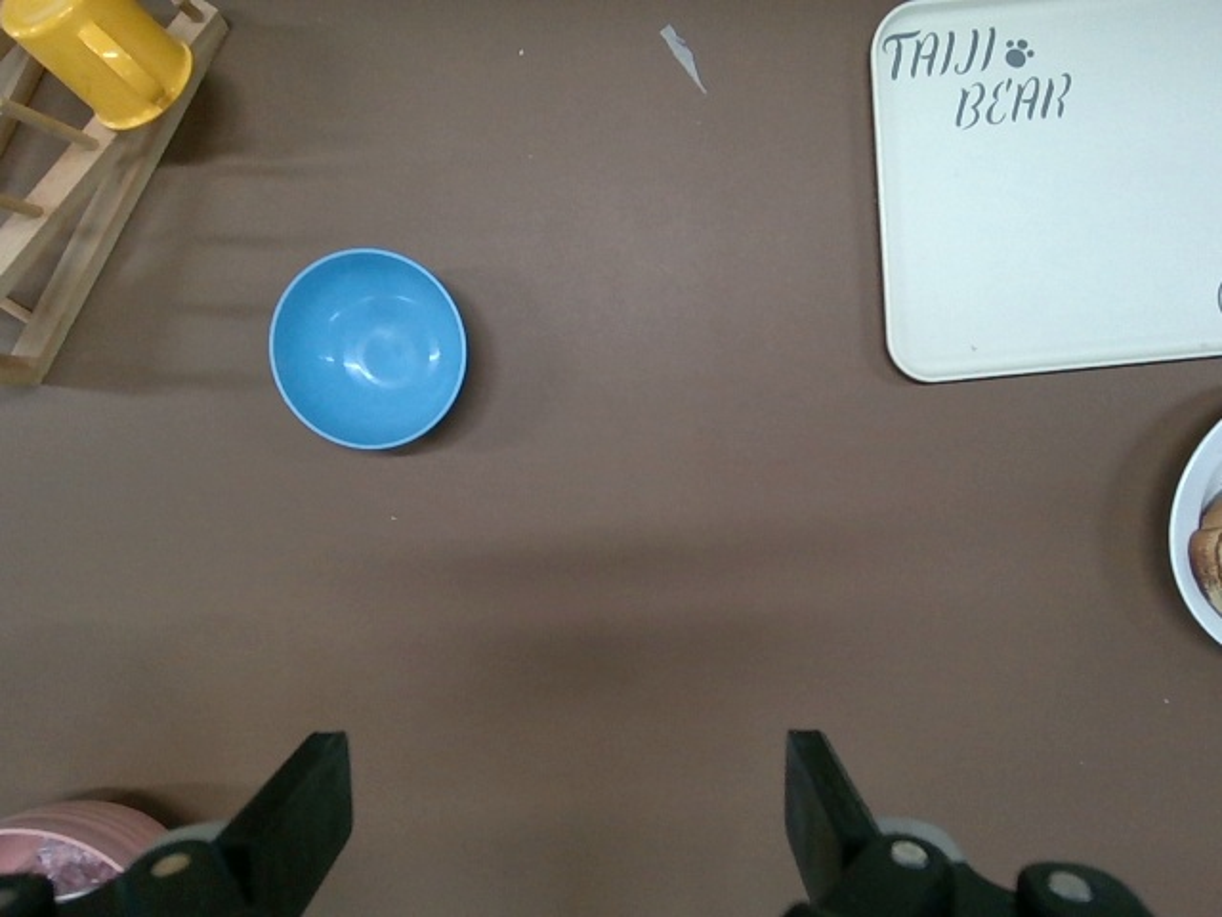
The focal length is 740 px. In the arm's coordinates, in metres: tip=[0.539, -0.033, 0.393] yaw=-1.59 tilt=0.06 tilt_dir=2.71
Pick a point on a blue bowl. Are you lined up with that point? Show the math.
Blue bowl: at (367, 344)
Spot straight below the gripper: (616, 474)
Error right in the image ≈ -0.178 m
Error up in the image ≈ 0.101 m
Image right, in the arm's axes = (cos(yaw), sin(yaw)) = (cos(-1.59), sin(-1.59)) = (-0.019, -1.000)
Image up, in the arm's axes = (-sin(yaw), cos(yaw)) = (1.000, -0.019)
Move = error right × image right + error up × image up = -0.178 × (-0.019, -1.000) + 0.101 × (1.000, -0.019) = (0.104, 0.176) m
Target = tip + move = (0.539, -0.033) + (0.104, 0.176) = (0.643, 0.143) m
Length of the move = √(0.104² + 0.176²) = 0.204 m
Lined up (within 0.02 m)? 0.204 ≥ 0.02, so no
